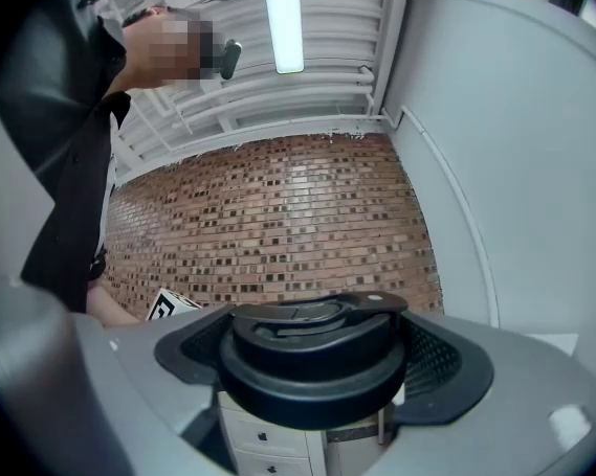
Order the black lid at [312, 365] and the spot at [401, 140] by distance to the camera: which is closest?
The black lid at [312, 365]
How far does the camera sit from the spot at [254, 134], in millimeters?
1380 mm
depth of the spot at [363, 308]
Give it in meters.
0.078 m
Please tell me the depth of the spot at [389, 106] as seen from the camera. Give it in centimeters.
106.5 cm
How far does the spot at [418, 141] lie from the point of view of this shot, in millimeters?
830 mm
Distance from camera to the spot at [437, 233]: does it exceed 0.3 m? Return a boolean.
True
